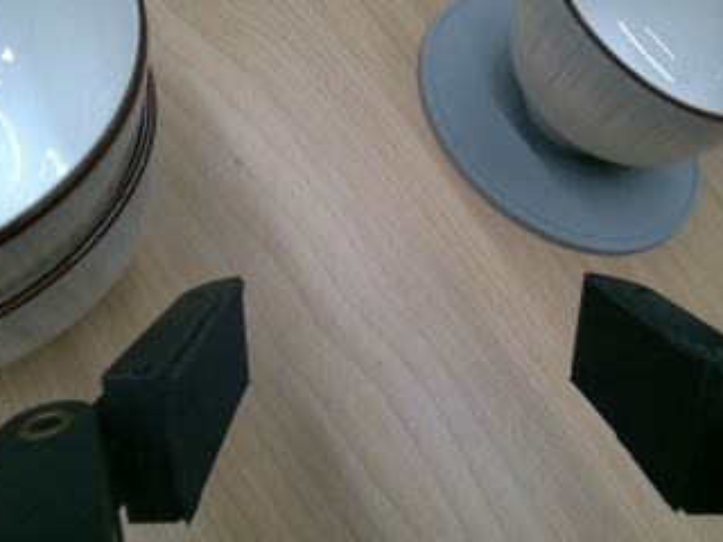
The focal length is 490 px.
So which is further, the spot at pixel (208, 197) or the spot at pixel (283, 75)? spot at pixel (283, 75)
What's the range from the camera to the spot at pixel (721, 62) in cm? 22.1
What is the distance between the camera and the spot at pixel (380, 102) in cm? 21.8
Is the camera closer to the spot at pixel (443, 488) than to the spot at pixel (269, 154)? yes
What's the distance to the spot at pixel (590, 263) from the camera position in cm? 21.7
